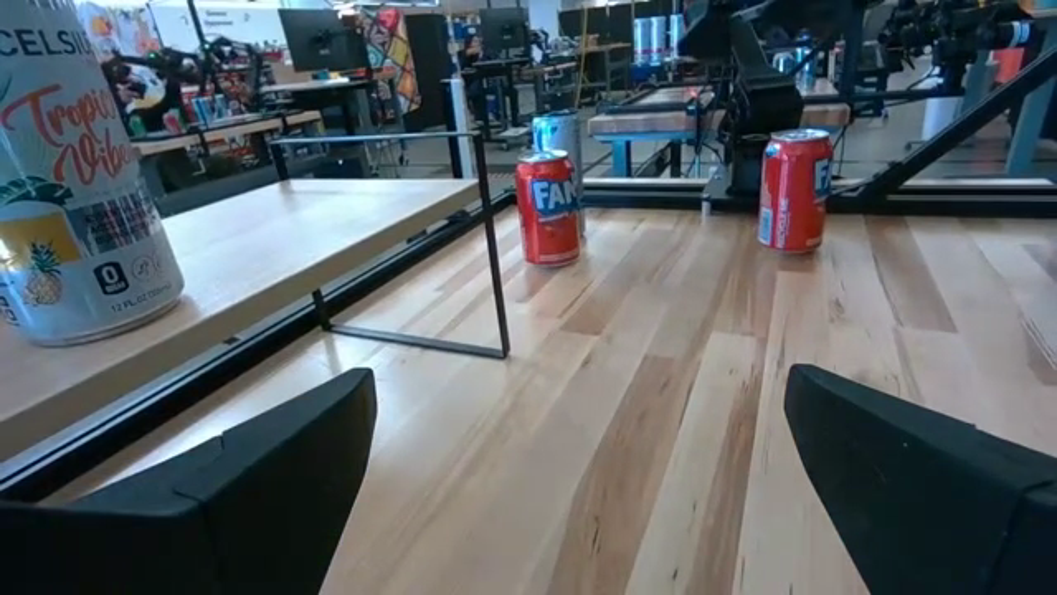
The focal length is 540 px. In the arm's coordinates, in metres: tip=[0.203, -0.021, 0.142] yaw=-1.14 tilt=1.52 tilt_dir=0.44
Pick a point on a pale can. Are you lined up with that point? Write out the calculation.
Pale can: pixel (90, 271)
Spot straight below the gripper: below the picture
Error right in the picture: about -0.164 m
Error up in the picture: about 0.079 m
Picture right, in the arm's axes = (cos(yaw), sin(yaw)) = (cos(-1.14), sin(-1.14)) = (0.418, -0.909)
Picture up, in the arm's axes = (-sin(yaw), cos(yaw)) = (0.909, 0.418)
Move = error right * picture right + error up * picture up = -0.164 * (0.418, -0.909) + 0.079 * (0.909, 0.418) = (0.003, 0.182) m
Target = tip + move = (0.203, -0.021) + (0.003, 0.182) = (0.206, 0.161) m
Length of the move = sqrt(0.003^2 + 0.182^2) = 0.182 m
Lined up (within 0.02 m)? 0.182 >= 0.02, so no
